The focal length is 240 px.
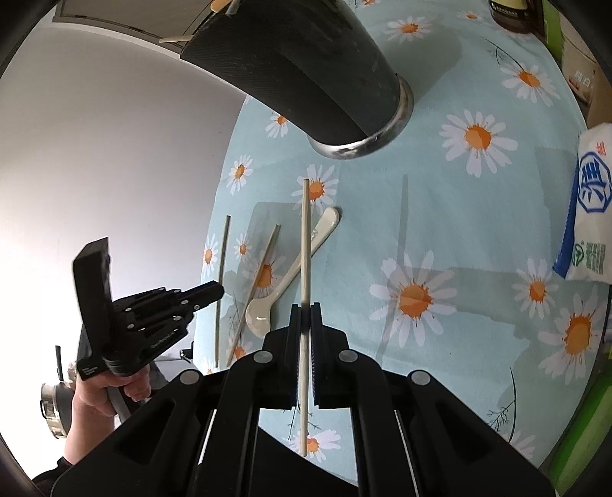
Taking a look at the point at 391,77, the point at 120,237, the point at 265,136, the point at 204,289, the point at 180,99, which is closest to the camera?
the point at 391,77

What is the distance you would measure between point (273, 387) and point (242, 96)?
6.171ft

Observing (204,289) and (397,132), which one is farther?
(204,289)

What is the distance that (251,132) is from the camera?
0.313 m

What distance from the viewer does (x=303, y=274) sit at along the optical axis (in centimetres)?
13.1

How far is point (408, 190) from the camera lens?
15.9 cm

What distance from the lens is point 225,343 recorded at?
280 mm

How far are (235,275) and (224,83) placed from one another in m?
1.679

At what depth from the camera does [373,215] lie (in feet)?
0.577

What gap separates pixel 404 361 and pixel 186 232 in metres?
1.445

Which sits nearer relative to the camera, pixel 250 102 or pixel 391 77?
pixel 391 77

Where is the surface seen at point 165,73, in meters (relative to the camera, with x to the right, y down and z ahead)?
(-0.874, -1.140, 0.958)

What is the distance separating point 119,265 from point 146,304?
1172mm

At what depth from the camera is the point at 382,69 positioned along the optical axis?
129mm

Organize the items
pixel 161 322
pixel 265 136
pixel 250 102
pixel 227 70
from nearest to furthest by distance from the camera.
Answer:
pixel 227 70 → pixel 161 322 → pixel 265 136 → pixel 250 102

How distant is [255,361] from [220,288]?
0.613 feet

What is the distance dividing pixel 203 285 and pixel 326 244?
0.144m

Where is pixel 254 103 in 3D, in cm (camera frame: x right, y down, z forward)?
(-8.2, -25.0, 32.7)

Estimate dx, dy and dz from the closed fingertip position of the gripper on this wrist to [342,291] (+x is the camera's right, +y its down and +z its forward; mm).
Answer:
(30, -6, 56)

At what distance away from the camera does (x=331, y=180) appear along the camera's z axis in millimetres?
207

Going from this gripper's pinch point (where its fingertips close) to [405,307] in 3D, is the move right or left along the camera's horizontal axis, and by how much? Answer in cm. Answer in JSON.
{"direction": "right", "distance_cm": 7.0}

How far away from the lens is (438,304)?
0.135 m

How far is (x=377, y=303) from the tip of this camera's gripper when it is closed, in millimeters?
64

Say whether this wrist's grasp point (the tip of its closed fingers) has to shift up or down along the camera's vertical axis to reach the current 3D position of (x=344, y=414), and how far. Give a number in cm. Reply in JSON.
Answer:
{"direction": "down", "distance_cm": 10.1}

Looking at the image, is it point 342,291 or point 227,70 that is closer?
point 227,70

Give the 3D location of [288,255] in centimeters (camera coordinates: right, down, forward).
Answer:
(-1.5, 0.2, 22.8)

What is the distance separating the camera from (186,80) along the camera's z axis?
1.082 meters
